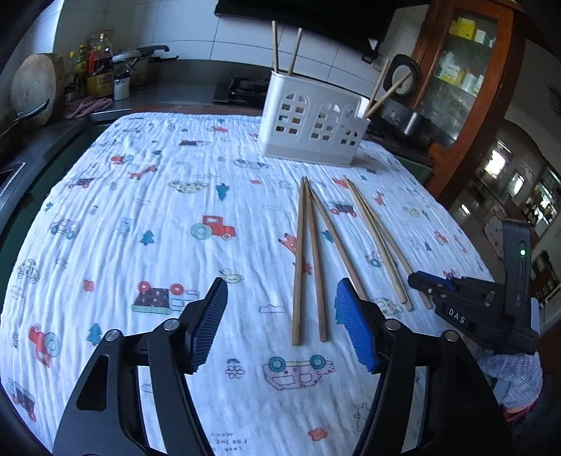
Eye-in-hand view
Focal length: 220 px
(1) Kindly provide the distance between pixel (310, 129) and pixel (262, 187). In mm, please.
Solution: Around 143 mm
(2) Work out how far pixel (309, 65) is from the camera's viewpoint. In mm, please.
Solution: Around 949 mm
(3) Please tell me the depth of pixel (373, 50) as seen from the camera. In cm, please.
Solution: Around 84.8 cm
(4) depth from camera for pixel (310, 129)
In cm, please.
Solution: Around 33.7 cm
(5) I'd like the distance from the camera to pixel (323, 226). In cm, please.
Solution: Around 26.1 cm
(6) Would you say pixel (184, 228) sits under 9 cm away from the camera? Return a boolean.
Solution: False
